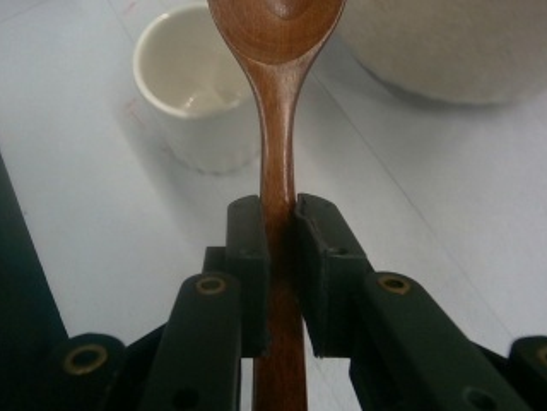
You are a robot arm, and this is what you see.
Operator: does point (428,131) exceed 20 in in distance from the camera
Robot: no
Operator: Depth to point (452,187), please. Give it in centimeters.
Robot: 22.1 cm
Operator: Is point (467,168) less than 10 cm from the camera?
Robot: no
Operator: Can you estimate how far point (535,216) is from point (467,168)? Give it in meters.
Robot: 0.043 m
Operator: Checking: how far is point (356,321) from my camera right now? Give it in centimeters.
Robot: 7.4 cm
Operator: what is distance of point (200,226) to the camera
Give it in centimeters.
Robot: 21.0 cm
